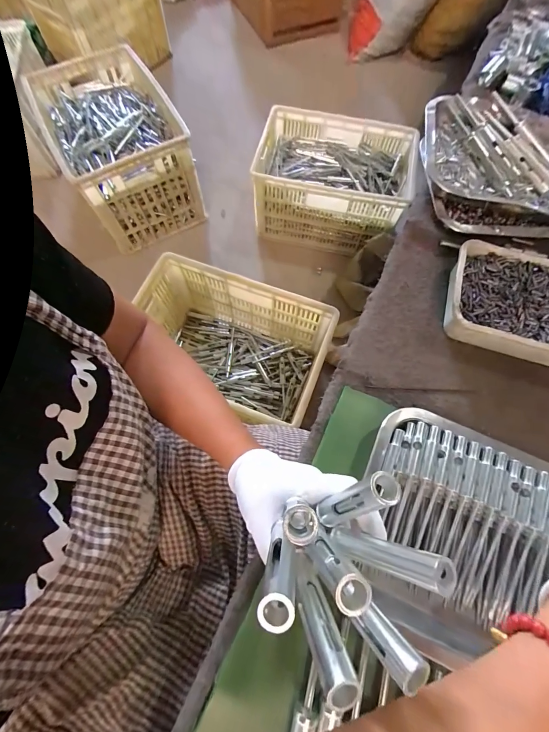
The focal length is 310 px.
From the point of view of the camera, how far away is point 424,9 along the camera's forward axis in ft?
3.971

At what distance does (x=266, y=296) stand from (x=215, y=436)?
0.517 meters

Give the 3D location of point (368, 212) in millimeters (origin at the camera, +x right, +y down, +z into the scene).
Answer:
(283, -463, 948)

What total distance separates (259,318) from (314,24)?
122.9 centimetres

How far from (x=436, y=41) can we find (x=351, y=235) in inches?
41.08

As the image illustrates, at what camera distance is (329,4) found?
1.121 metres

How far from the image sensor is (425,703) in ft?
0.590

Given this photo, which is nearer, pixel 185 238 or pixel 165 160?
pixel 165 160

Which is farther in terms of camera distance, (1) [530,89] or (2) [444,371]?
(1) [530,89]

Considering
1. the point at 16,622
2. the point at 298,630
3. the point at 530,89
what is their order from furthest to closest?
the point at 530,89 → the point at 298,630 → the point at 16,622

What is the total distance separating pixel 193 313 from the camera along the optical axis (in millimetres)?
987

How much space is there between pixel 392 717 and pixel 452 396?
0.926 ft

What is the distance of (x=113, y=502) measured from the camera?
0.794 feet

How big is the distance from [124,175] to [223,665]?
3.411 ft

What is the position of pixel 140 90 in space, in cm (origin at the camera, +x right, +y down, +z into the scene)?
(-41.8, -85.8, 97.7)

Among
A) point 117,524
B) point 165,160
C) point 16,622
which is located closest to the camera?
point 16,622

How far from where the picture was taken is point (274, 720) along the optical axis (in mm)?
254

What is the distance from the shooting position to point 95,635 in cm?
36.1

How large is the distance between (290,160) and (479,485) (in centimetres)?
106.9

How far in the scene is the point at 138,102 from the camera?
3.125 ft

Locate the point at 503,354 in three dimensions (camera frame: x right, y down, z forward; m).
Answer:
(0.277, -0.014, 0.380)

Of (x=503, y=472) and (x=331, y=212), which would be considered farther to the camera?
(x=331, y=212)

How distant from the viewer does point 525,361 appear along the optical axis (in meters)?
0.379
